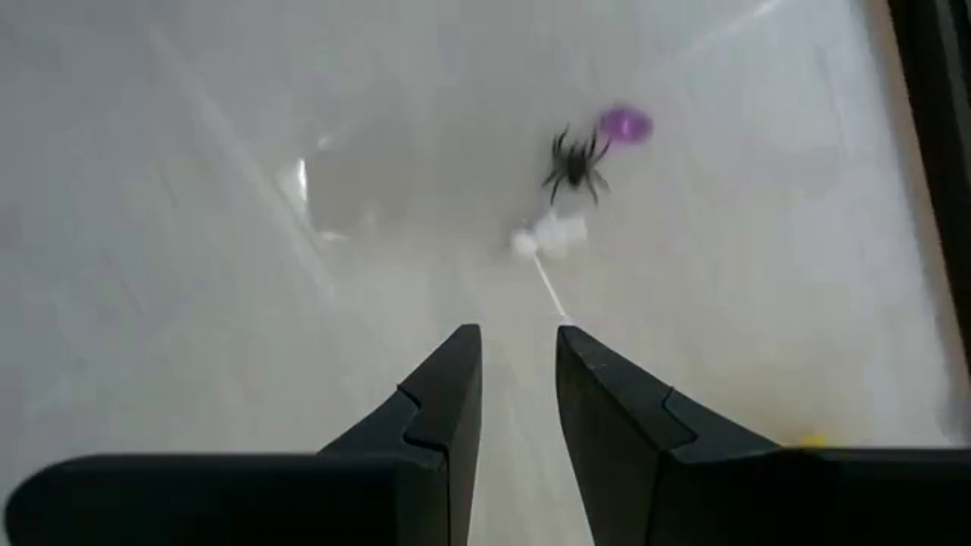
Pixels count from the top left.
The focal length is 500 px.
Work out how much the end effector should move sideways and vertically to point at the black spider at (577, 160). (in mm) Answer in a sentence. -> In its own frame, the gripper should go toward the black spider at (577, 160) by 31 millimeters to the right and 26 millimeters up.
Along the approach direction, how far must the gripper still advance to reach the black spider at (577, 160)? (in mm) Answer in a sentence. -> To be level with the black spider at (577, 160), the gripper must still advance 123 millimeters.
